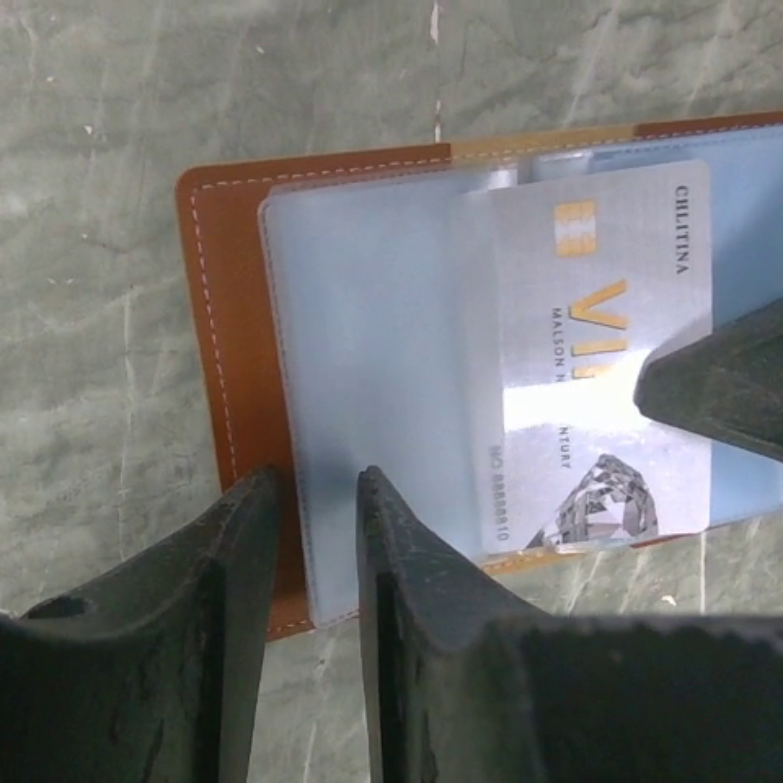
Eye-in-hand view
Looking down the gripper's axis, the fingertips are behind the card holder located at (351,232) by 3 cm.
